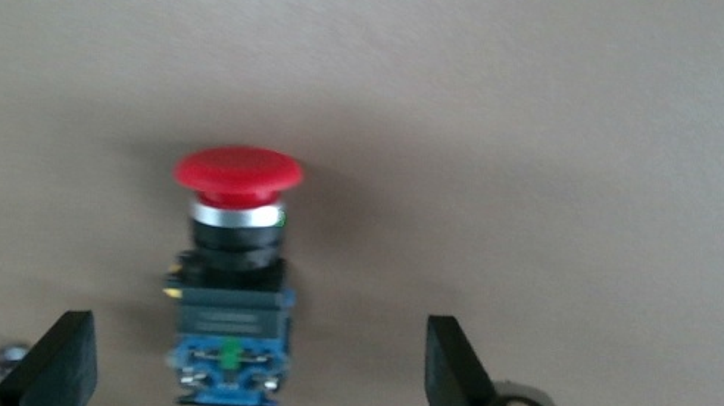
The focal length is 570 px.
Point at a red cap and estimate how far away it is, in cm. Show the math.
Location: (236, 175)
Opposite edges: (175, 177), (300, 177)
Apparent span = 300 - 175 = 125 px
Actual span ~ 3.8 cm
Distance = focal length * actual span / apparent span = 570 * 3.8 / 125 = 17.3 cm
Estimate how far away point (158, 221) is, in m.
0.199
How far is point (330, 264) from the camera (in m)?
0.201
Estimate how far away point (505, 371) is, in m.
0.205
